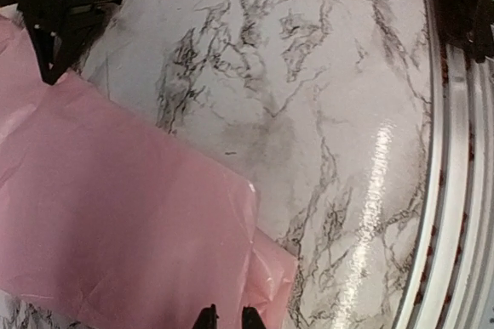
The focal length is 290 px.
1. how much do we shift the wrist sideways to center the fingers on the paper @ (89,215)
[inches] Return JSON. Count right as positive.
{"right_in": -4.2}
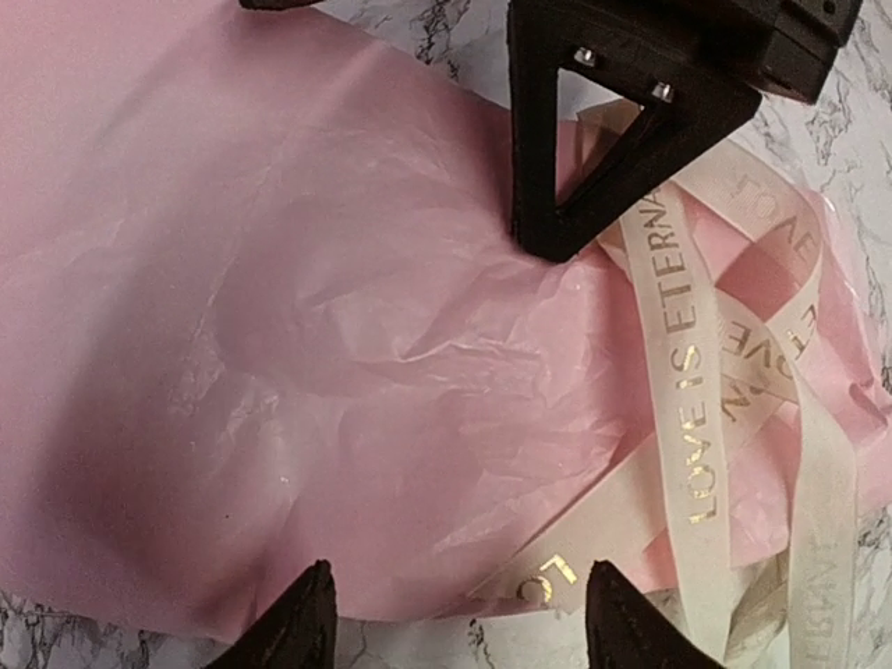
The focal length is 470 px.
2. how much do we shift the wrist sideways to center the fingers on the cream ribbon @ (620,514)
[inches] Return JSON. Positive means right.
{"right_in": 1.8}
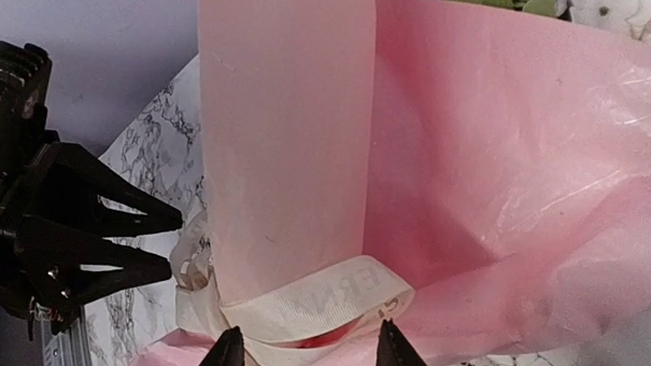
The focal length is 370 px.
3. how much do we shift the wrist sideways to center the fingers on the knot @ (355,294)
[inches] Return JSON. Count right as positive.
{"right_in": 0.7}
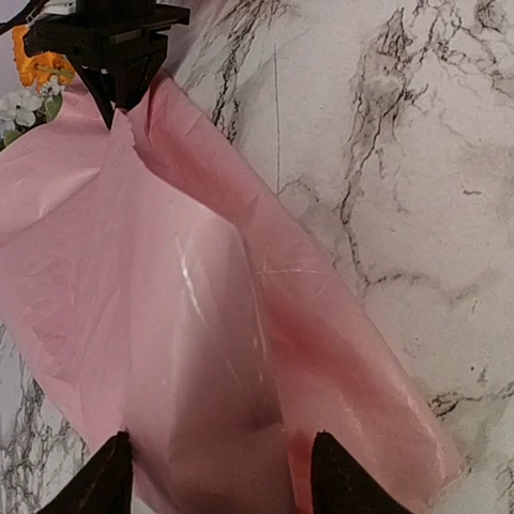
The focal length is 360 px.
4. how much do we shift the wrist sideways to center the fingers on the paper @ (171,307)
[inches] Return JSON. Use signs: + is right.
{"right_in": -0.5}
